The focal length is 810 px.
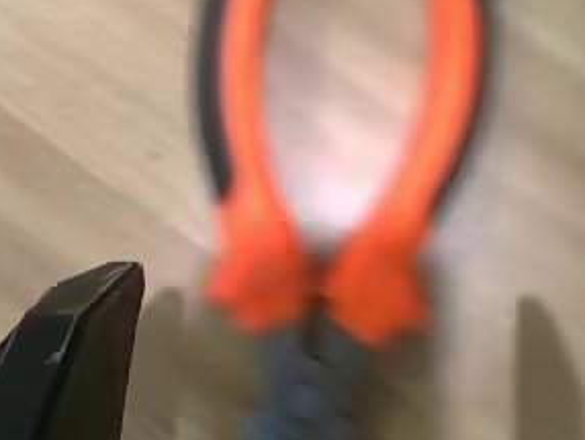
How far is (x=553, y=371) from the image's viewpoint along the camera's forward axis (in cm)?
16.5

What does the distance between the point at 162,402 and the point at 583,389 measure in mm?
87

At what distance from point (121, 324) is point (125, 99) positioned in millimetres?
73

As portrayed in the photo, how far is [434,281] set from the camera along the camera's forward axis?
169 millimetres

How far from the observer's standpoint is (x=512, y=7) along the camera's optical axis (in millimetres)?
174

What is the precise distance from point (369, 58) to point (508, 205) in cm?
4.3

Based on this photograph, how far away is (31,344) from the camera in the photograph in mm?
96

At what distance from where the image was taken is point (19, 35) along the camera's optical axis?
178mm

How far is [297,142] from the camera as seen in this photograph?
6.81 inches

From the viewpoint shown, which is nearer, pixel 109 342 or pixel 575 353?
pixel 109 342

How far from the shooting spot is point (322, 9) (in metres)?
0.176

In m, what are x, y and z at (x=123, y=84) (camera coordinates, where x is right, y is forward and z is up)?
(-0.036, 0.176, 0.029)

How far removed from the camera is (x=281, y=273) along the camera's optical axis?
16.1 centimetres

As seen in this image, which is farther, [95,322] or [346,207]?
[346,207]

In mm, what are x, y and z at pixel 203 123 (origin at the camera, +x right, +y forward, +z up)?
(-18, 168, 20)

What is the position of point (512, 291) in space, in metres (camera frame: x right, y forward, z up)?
(0.046, 0.167, -0.015)

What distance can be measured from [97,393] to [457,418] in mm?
88

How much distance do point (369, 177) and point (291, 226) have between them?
21 millimetres

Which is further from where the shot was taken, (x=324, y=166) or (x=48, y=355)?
(x=324, y=166)

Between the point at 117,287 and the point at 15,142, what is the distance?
0.075 meters

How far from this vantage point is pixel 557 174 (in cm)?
16.9
